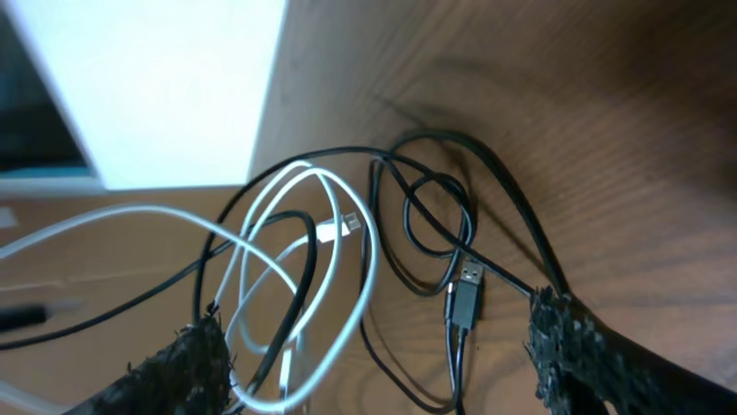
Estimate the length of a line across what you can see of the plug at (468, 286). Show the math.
True size ≈ 3.9 cm
Edges: (463, 327), (472, 262)
Apparent size = √((472 − 463)² + (327 − 262)²) = 66 px
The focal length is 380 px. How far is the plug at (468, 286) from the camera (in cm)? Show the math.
Distance = focal length × true size ÷ apparent size = 380 × 3.9 ÷ 66 = 22.5 cm
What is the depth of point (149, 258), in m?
0.907
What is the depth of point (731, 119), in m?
0.113
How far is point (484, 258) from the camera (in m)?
0.207
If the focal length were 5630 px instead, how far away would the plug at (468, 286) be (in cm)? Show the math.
Distance = focal length × true size ÷ apparent size = 5630 × 3.9 ÷ 66 = 332.7 cm
